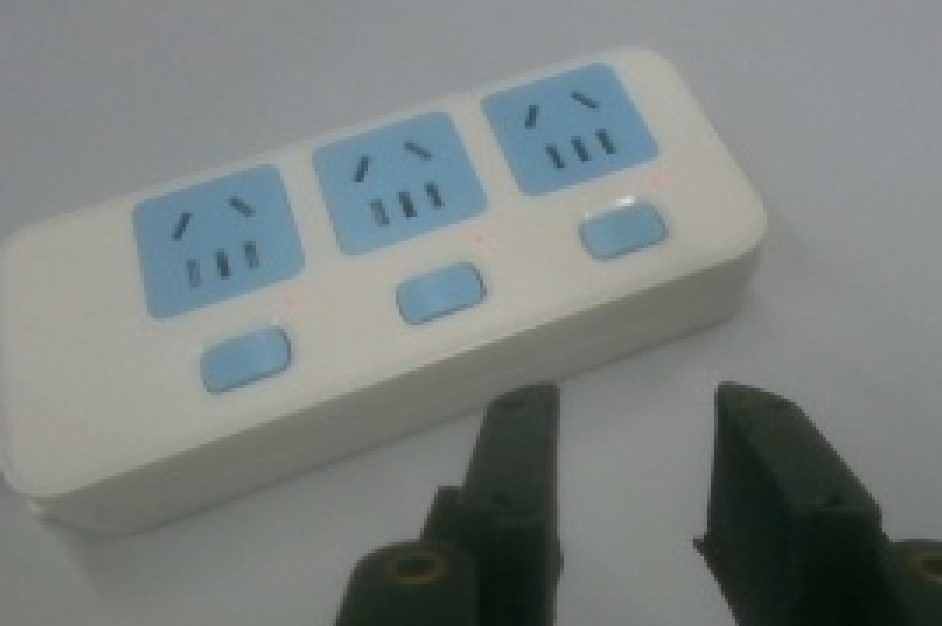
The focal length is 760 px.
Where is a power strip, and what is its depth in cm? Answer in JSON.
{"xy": [267, 313], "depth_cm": 16.0}
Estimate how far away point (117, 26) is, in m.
0.241
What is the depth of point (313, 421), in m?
0.157
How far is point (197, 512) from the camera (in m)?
0.171
